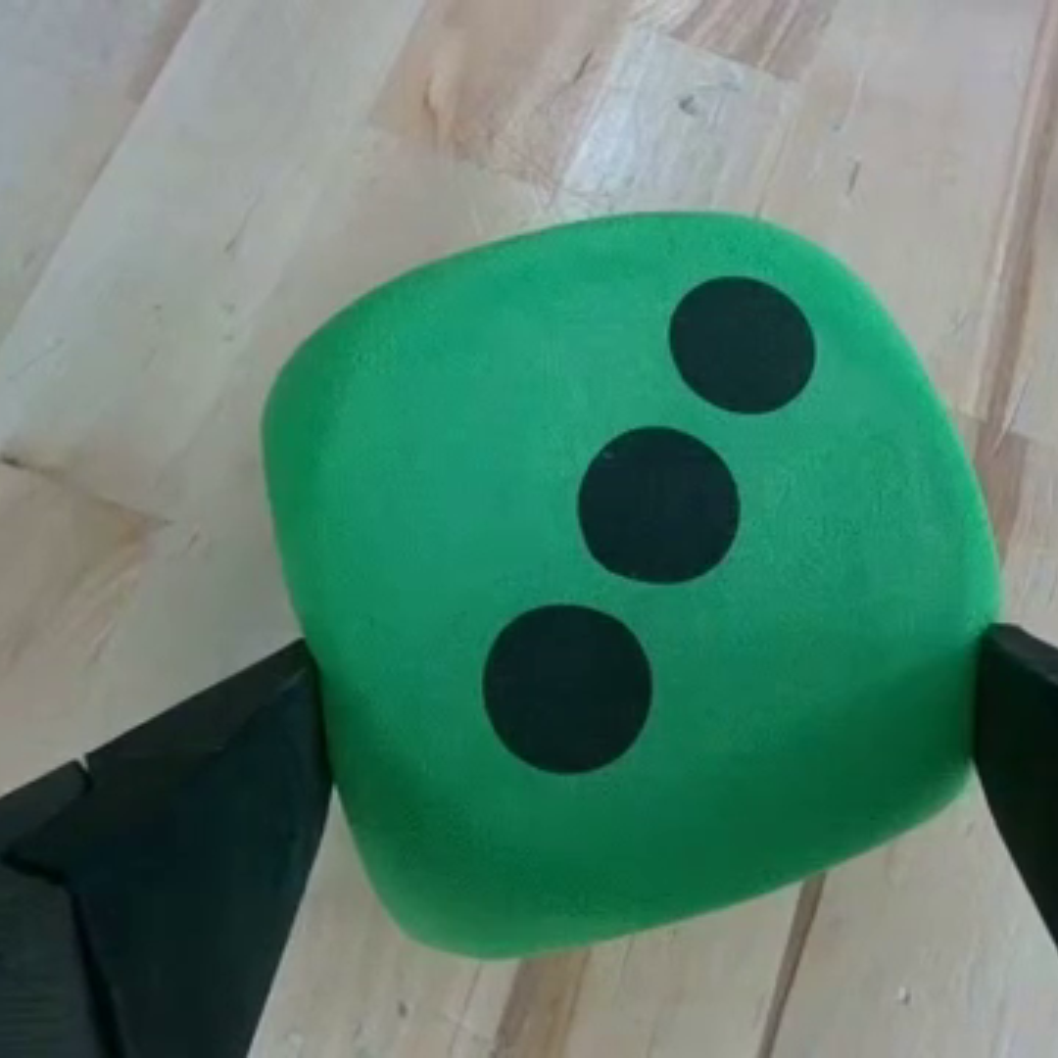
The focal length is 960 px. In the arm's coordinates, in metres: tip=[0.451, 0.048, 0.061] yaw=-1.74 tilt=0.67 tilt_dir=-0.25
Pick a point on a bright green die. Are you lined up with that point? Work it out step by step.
Bright green die: pixel (636, 542)
Spot straight below the gripper: (674, 686)
Error right in the picture ≈ -0.005 m
Error up in the picture ≈ 0.013 m
Picture right, in the arm's axes = (cos(yaw), sin(yaw)) = (cos(-1.74), sin(-1.74)) = (-0.168, -0.986)
Picture up, in the arm's axes = (-sin(yaw), cos(yaw)) = (0.986, -0.168)
Move = error right × picture right + error up × picture up = -0.005 × (-0.168, -0.986) + 0.013 × (0.986, -0.168) = (0.014, 0.003) m
Goal = tip + move = (0.451, 0.048) + (0.014, 0.003) = (0.465, 0.051) m
Length of the move = √(0.014² + 0.003²) = 0.014 m
Lined up (within 0.02 m)? 0.014 < 0.02, so yes
